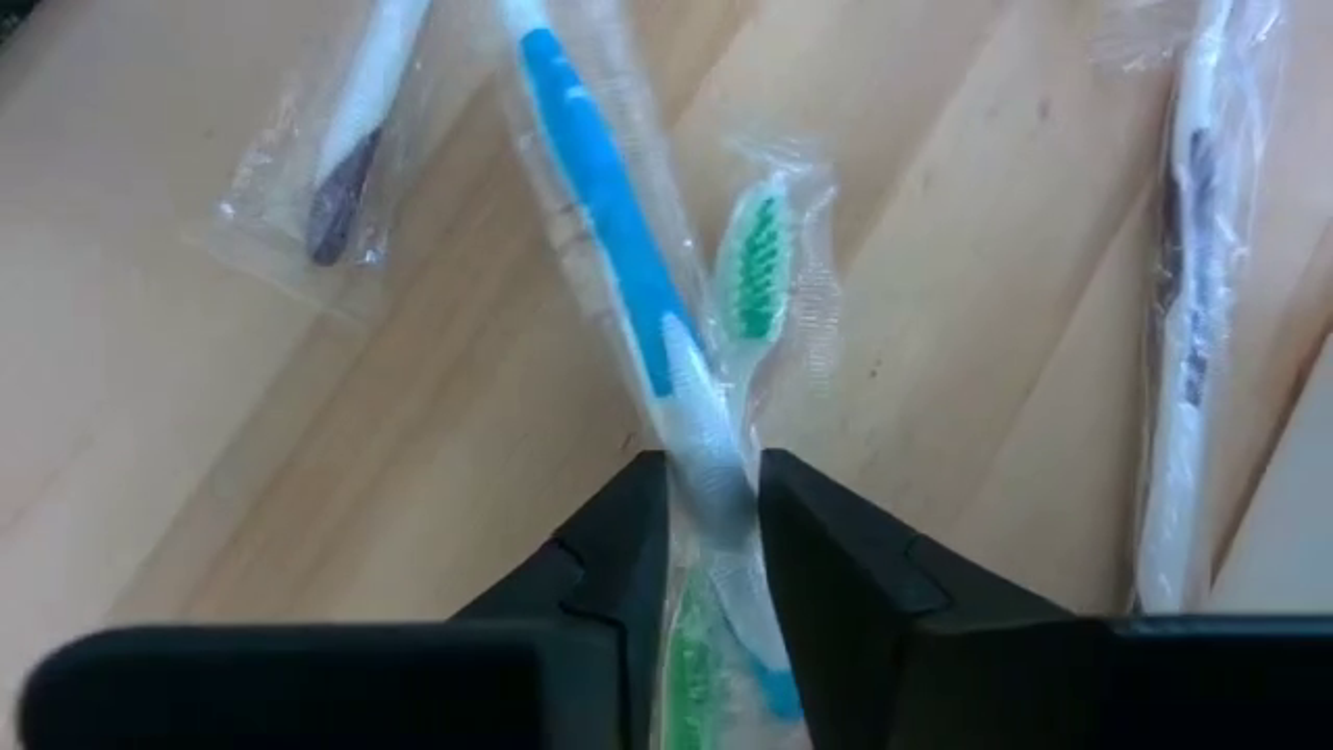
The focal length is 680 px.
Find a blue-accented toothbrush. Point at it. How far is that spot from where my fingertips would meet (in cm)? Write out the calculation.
Where the fingertips would meet: at (729, 485), depth ≈ 10.9 cm
Blue-accented toothbrush: at (677, 384), depth ≈ 10.2 cm
Ahead = object depth − fingertip depth = 10.2 − 10.9 = -0.7 cm
Right of the fingertips ≈ -0.8 cm
Down from the fingertips ≈ -1.6 cm
Total distance = √(ahead² + right² + down²) = √((-0.7)² + (-0.8)² + (-1.6)²) = 1.9 cm
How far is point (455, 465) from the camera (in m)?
0.113
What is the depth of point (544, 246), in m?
0.119
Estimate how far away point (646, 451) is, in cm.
10.8
